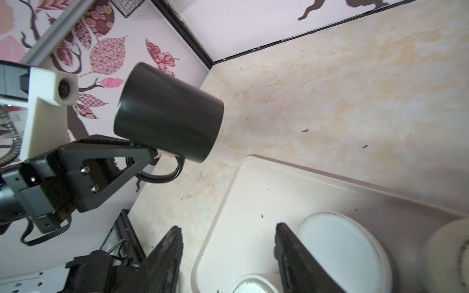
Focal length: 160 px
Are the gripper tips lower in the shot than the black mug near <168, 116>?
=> yes
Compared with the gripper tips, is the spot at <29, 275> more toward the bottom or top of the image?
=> bottom
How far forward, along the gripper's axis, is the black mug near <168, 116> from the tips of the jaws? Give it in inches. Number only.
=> 3.7
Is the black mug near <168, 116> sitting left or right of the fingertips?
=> left
